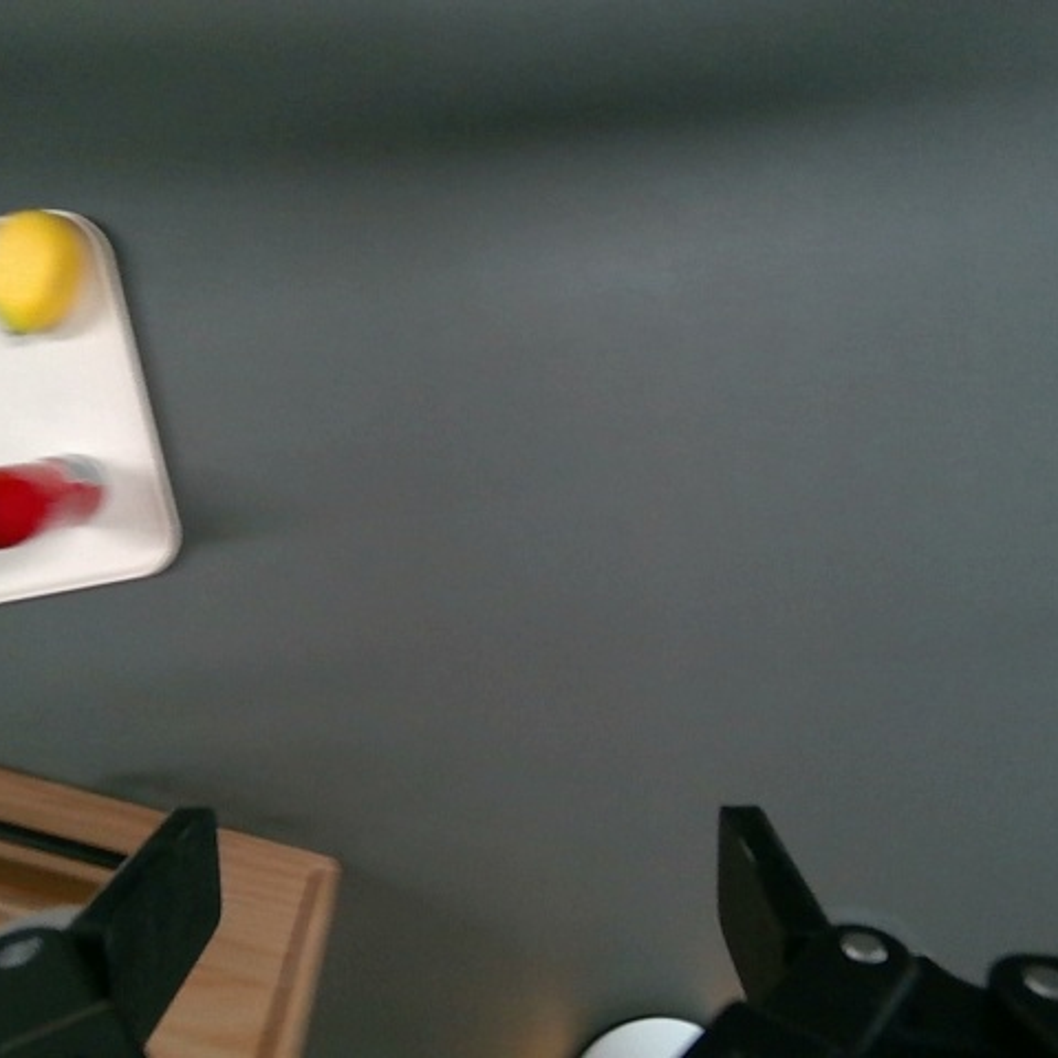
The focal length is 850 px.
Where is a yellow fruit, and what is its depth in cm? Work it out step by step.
Pixel: (34, 265)
Opposite edges: (17, 332), (47, 212)
Apparent size = √((47 - 17)² + (332 - 212)²) = 124 px
Physical size ≈ 8.2 cm
Distance from the camera = focal length · physical size / apparent size = 850 · 8.2 / 124 = 56.2 cm
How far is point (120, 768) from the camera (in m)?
0.650
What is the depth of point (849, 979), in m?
0.089
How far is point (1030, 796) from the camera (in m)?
0.717
